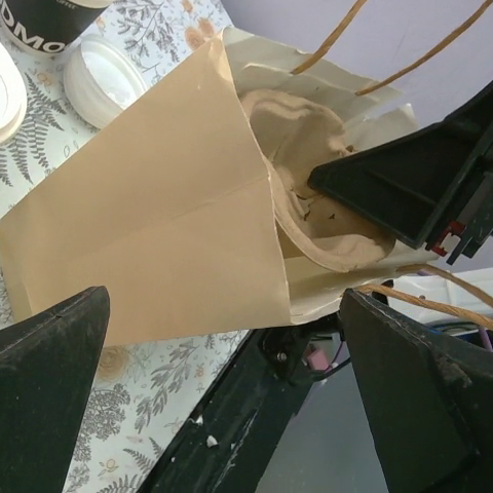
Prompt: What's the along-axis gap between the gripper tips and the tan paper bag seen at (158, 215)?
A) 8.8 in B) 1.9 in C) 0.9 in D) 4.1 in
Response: B) 1.9 in

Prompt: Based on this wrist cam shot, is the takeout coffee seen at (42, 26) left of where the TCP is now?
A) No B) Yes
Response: B) Yes

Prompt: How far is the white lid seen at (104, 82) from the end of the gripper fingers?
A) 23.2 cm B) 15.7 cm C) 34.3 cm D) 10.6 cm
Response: C) 34.3 cm

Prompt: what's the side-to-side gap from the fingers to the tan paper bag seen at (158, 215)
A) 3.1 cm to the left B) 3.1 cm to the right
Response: A) 3.1 cm to the left

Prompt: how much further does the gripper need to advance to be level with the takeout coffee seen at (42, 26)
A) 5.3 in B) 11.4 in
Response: B) 11.4 in

